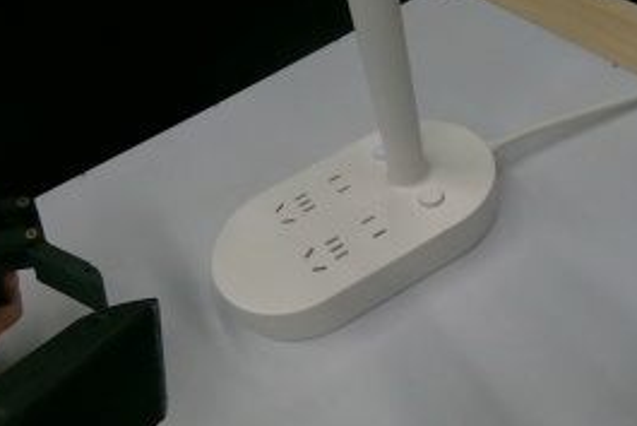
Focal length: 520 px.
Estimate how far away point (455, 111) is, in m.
0.387
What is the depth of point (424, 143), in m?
0.328
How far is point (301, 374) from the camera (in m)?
0.287
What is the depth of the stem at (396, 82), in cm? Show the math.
Real size ~ 2.1 cm
Edges: (370, 88), (412, 79)
Size in the image = sqrt((412 - 370)**2 + (88 - 79)**2) = 43 px
Depth = focal length * real size / size in the image = 520 * 2.1 / 43 = 25.4 cm
